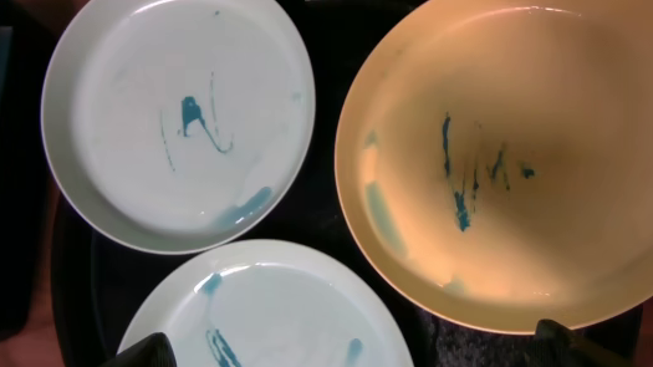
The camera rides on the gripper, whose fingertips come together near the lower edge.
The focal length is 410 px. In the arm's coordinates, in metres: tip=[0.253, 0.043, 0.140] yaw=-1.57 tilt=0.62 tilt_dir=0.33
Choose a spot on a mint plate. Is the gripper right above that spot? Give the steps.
Mint plate: at (180, 115)
Where the gripper would land: (399, 310)
Gap right in the picture ≈ -0.145 m
Gap up in the picture ≈ 0.128 m
Picture right, in the arm's axes = (cos(yaw), sin(yaw)) = (cos(-1.57), sin(-1.57)) = (0.001, -1.000)
Picture up, in the arm's axes = (-sin(yaw), cos(yaw)) = (1.000, 0.001)
Move = gap right * picture right + gap up * picture up = -0.145 * (0.001, -1.000) + 0.128 * (1.000, 0.001) = (0.128, 0.145) m
Target = tip + move = (0.253, 0.043) + (0.128, 0.145) = (0.381, 0.188) m
Length of the move = sqrt(0.128^2 + 0.145^2) = 0.193 m
Lined up (within 0.02 m)? 0.193 >= 0.02, so no
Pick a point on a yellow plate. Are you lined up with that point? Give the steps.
Yellow plate: at (531, 152)
Where the gripper would land: (399, 310)
Gap right in the picture ≈ 0.074 m
Gap up in the picture ≈ 0.085 m
Picture right, in the arm's axes = (cos(yaw), sin(yaw)) = (cos(-1.57), sin(-1.57)) = (0.001, -1.000)
Picture up, in the arm's axes = (-sin(yaw), cos(yaw)) = (1.000, 0.001)
Move = gap right * picture right + gap up * picture up = 0.074 * (0.001, -1.000) + 0.085 * (1.000, 0.001) = (0.085, -0.074) m
Target = tip + move = (0.253, 0.043) + (0.085, -0.074) = (0.338, -0.031) m
Length of the move = sqrt(0.085^2 + (-0.074)^2) = 0.113 m
Lined up (within 0.02 m)? 0.113 >= 0.02, so no
